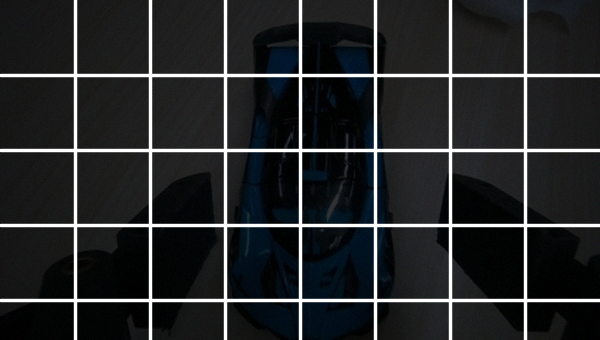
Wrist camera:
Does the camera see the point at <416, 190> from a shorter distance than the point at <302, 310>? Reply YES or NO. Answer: NO.
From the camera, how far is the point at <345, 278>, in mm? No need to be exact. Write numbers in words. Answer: One hundred twenty millimetres.
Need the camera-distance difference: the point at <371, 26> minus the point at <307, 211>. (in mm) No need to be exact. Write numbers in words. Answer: Seventy-seven millimetres.
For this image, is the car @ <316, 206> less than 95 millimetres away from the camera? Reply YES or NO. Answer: NO.
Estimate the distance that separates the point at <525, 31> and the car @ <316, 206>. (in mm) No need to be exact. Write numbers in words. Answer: One hundred eighty-five millimetres.
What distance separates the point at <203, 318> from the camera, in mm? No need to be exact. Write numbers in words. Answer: One hundred thirty-seven millimetres.
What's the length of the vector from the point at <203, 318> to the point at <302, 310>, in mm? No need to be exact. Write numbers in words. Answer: Forty-nine millimetres.
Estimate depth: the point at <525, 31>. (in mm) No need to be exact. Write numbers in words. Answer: One hundred ninety-five millimetres.
